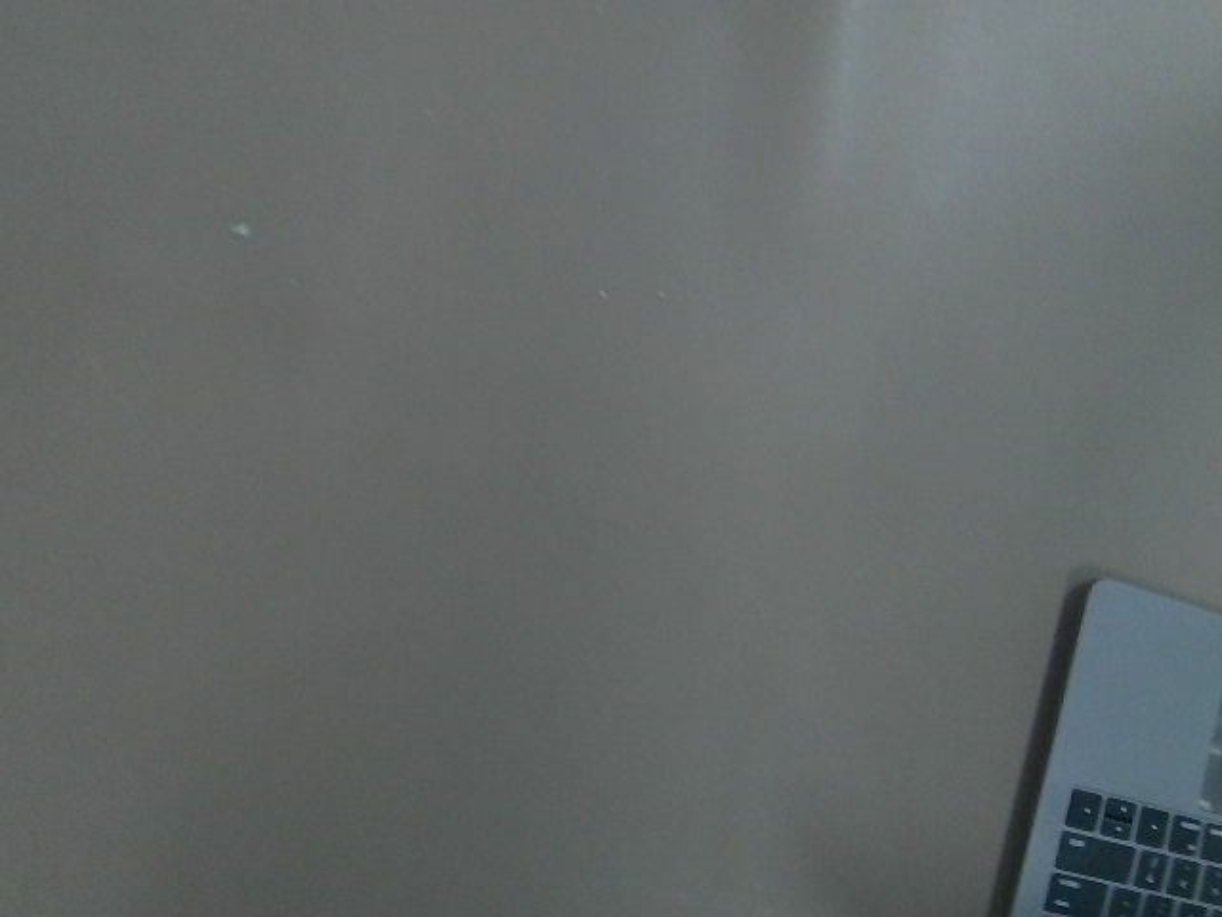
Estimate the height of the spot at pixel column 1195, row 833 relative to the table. 1.7 cm
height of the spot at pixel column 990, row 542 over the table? 0.0 cm
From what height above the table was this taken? 32.9 cm
